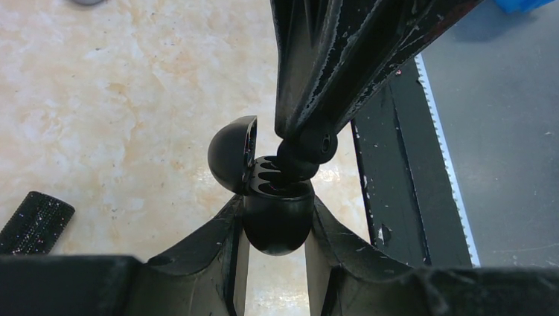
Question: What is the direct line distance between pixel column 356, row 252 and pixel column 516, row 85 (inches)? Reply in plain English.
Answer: distance from pixel column 356, row 252 to pixel column 516, row 85 is roughly 22.5 in

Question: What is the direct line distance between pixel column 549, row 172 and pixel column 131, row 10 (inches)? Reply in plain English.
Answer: distance from pixel column 549, row 172 to pixel column 131, row 10 is roughly 23.7 in

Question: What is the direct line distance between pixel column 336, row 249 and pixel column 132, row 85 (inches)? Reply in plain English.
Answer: distance from pixel column 336, row 249 to pixel column 132, row 85 is roughly 13.7 in

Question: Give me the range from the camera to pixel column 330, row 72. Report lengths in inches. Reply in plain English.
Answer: The depth of pixel column 330, row 72 is 3.3 in.

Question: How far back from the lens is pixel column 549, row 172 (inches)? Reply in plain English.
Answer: From the lens, pixel column 549, row 172 is about 17.7 in away.

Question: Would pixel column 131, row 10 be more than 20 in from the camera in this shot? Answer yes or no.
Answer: No

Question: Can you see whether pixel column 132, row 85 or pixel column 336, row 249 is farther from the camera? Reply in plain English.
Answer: In terms of distance to the camera, between pixel column 132, row 85 and pixel column 336, row 249 the larger belongs to pixel column 132, row 85.

